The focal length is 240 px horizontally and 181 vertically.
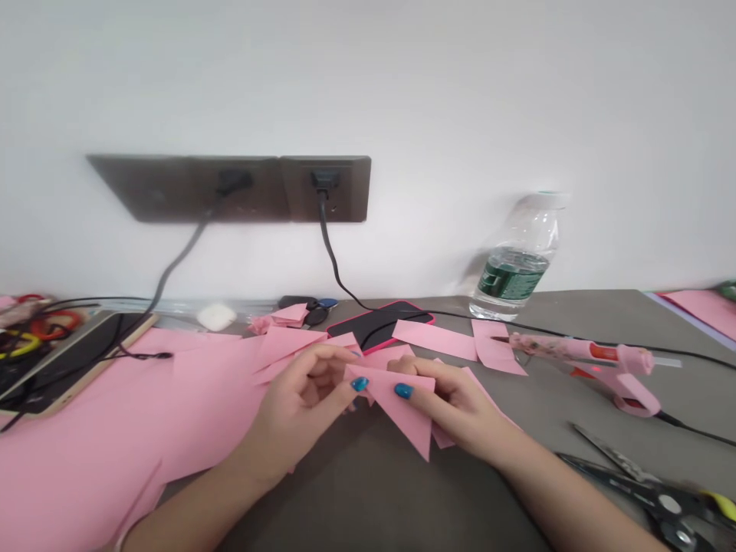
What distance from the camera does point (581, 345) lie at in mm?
245

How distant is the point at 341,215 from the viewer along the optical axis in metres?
0.264

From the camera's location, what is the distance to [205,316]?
31.5cm

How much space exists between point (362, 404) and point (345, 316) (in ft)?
0.513

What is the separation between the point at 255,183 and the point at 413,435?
319 mm

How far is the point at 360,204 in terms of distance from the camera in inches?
10.08

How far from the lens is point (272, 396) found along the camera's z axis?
18.2 centimetres

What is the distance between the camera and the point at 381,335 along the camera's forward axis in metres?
0.358

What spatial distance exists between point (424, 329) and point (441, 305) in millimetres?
84

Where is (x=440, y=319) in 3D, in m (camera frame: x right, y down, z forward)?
(0.102, 0.082, 0.350)

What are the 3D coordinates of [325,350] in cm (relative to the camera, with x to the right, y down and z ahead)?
(-3.7, 8.7, 20.5)

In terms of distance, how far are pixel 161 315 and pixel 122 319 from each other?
0.110m

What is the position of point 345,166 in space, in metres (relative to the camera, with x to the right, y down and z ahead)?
(-0.021, -0.134, 0.221)

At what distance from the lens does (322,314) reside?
35.3 centimetres

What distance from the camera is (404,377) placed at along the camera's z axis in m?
0.198

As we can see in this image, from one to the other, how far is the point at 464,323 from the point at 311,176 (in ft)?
1.017

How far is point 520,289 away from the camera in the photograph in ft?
1.015
